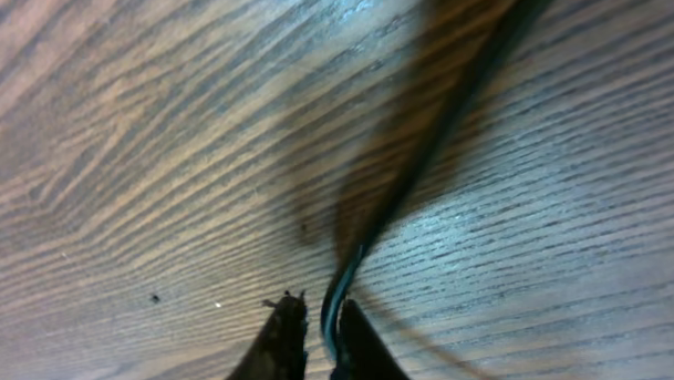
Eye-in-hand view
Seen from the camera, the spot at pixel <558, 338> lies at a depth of 4 inches.
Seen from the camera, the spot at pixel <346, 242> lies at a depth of 4 inches.
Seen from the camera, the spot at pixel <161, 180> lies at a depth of 4 inches.
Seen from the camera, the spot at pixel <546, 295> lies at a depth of 4 inches.
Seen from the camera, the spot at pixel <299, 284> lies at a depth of 5 inches.
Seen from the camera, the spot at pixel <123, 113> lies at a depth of 4 inches.
